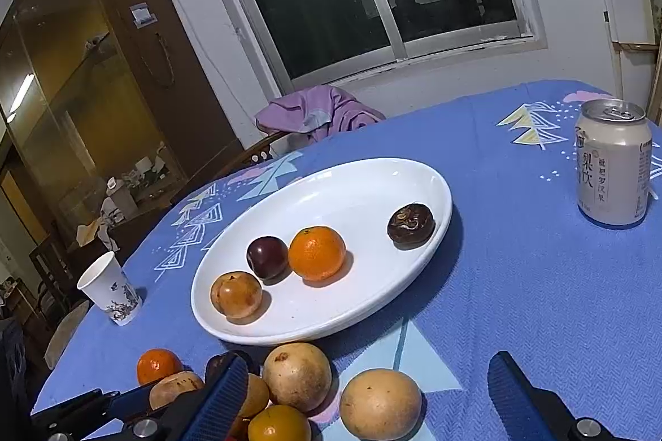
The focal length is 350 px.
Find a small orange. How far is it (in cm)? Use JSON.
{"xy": [318, 249], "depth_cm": 27.2}
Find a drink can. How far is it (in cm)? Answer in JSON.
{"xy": [613, 129], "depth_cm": 18.6}
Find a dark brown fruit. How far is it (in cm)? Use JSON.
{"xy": [412, 223], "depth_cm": 27.3}
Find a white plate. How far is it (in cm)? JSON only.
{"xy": [353, 198], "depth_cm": 38.3}
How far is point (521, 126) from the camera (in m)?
0.388
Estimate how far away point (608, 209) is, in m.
0.222
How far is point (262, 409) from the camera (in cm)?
18.5
